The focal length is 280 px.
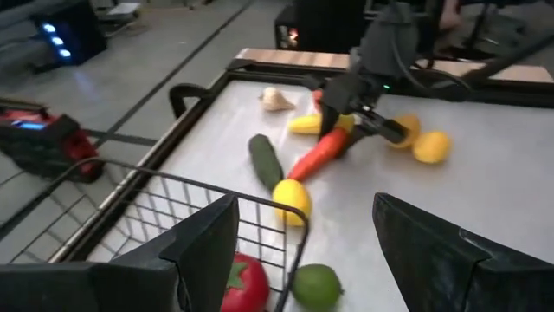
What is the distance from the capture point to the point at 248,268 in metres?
0.28

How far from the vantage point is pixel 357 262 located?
0.34 meters

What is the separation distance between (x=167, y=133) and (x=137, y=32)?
11.913ft

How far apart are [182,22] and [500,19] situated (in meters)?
3.57

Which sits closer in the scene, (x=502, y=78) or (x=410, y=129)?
(x=410, y=129)

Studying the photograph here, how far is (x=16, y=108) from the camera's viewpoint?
4.990 feet

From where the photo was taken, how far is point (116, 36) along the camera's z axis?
3.40m

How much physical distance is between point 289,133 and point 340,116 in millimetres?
108

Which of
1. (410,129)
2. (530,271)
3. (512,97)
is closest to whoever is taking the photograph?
(530,271)

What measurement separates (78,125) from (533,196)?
1.83 meters

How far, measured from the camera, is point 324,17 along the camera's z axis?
1681 mm

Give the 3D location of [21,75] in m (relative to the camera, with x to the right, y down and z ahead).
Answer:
(-2.543, -0.815, 2.733)

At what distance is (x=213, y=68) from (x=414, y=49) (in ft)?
8.22

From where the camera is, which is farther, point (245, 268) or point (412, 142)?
point (412, 142)

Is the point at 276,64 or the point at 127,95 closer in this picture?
the point at 276,64

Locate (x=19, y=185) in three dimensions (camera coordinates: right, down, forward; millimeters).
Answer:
(-1560, 157, 1664)

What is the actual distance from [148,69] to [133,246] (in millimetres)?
2718

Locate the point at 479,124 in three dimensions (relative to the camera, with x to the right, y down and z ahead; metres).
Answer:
(0.371, -0.064, 0.517)

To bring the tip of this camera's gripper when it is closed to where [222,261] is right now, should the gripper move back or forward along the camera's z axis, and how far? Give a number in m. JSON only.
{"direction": "back", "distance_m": 0.022}

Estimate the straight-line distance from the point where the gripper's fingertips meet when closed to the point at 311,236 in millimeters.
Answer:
280

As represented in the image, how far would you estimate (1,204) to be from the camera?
1564mm

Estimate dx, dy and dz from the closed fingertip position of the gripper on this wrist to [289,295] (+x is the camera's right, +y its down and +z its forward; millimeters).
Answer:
(1, 137, 210)

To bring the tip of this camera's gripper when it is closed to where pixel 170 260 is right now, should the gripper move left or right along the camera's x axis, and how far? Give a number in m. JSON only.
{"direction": "left", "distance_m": 0.033}

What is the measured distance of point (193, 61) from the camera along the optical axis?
274.4 centimetres

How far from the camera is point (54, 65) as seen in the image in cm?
284.9

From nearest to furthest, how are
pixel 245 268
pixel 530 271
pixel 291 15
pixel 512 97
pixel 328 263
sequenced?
pixel 530 271
pixel 245 268
pixel 328 263
pixel 512 97
pixel 291 15

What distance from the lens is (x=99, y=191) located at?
5.178 ft
